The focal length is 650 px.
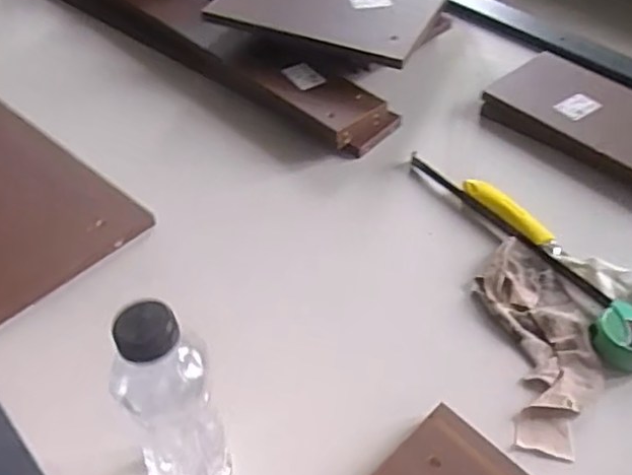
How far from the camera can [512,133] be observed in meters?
0.946

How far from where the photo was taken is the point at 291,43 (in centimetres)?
93.6

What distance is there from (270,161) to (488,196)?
0.305m

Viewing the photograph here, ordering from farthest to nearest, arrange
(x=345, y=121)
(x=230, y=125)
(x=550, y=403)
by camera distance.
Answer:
(x=230, y=125) > (x=345, y=121) > (x=550, y=403)

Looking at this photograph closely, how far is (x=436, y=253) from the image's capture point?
770 millimetres

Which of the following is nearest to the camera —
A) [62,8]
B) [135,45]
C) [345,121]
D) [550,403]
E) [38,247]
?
[550,403]

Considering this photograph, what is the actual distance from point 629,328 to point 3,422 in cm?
60.0

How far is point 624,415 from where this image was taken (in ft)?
2.144

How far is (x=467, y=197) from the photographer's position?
0.814 metres

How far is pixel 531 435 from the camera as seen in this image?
607 mm

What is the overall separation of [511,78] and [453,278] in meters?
0.417

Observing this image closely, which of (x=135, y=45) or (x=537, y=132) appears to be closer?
(x=537, y=132)

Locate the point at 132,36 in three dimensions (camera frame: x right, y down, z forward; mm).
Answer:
(-321, -353, 1143)

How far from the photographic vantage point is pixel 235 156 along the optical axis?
0.928 meters

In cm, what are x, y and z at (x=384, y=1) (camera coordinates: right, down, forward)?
(10.8, -36.9, 99.5)

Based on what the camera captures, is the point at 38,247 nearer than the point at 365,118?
Yes

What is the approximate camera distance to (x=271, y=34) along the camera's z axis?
941 mm

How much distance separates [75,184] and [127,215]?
0.097 meters

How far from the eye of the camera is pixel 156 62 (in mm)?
1097

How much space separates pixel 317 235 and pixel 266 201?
85 millimetres

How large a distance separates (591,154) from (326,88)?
39.0cm

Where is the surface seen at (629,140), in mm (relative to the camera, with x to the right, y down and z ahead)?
(464, -143, 933)
